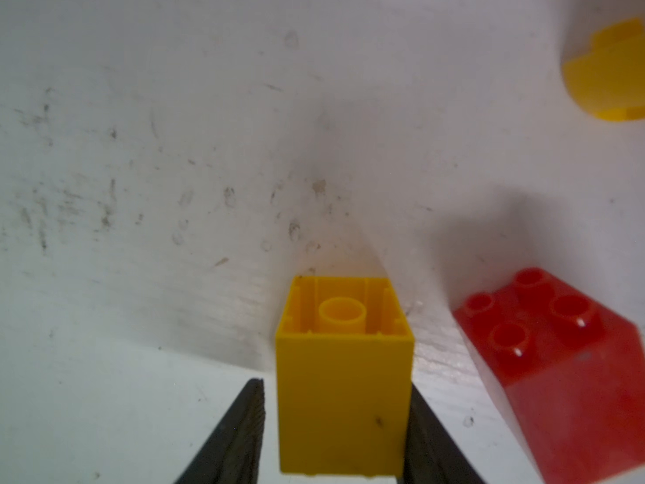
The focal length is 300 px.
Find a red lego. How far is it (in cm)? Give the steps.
Pixel: (575, 378)
Edge pixels: (511, 406), (639, 337)
Apparent size = sqrt((639 - 511)^2 + (406 - 337)^2) = 145 px
Real size ≈ 3.3 cm
Depth = focal length * real size / apparent size = 300 * 3.3 / 145 = 6.8 cm
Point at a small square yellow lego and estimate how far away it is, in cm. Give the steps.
Pixel: (342, 378)
Edge pixels: (276, 375), (410, 378)
Apparent size = sqrt((410 - 276)^2 + (378 - 375)^2) = 134 px
Real size ≈ 3.1 cm
Depth = focal length * real size / apparent size = 300 * 3.1 / 134 = 6.9 cm
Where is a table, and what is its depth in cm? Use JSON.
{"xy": [96, 149], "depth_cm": 8.8}
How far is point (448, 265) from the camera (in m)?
0.095
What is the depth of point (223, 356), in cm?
10.4
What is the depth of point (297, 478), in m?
0.117
